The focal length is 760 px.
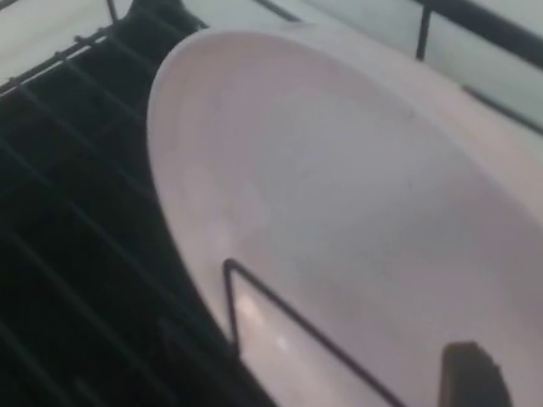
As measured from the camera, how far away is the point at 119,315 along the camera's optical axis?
1.193 ft

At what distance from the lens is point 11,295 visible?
1.249ft

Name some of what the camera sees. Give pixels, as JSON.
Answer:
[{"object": "plate", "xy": [359, 216]}]

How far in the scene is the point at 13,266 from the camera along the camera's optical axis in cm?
39.3

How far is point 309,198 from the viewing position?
0.241m

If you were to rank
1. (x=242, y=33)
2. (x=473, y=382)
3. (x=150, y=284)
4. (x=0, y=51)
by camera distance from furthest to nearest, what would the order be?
(x=0, y=51)
(x=150, y=284)
(x=242, y=33)
(x=473, y=382)

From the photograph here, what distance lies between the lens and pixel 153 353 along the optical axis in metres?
0.346

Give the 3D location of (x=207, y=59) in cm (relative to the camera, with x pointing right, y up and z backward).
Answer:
(-1.7, 3.9, -21.2)

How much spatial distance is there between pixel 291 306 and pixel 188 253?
0.043 metres

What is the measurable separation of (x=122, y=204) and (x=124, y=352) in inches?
3.68

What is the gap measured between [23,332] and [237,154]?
175 millimetres

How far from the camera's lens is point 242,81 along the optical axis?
21.5 centimetres

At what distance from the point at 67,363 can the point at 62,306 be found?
0.033 meters

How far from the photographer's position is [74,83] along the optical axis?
0.474m

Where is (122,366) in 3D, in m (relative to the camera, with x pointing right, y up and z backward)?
(-0.067, -0.074, -0.345)

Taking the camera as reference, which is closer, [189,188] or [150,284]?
[189,188]

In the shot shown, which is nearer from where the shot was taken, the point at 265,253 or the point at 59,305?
the point at 265,253

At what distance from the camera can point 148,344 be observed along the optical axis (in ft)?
1.147
